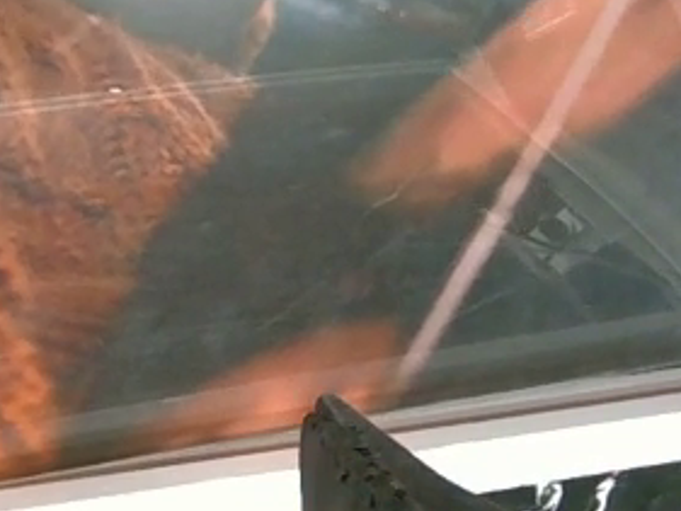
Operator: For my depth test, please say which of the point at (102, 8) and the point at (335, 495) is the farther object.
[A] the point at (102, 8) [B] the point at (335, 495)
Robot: A
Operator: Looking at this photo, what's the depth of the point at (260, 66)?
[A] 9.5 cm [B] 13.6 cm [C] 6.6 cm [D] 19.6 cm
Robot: D
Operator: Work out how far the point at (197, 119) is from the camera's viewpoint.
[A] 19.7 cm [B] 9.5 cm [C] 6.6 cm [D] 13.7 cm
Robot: A
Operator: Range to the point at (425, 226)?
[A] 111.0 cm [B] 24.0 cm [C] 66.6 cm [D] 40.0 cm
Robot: B
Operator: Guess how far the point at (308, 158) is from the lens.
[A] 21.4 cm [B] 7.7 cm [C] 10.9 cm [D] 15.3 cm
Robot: A
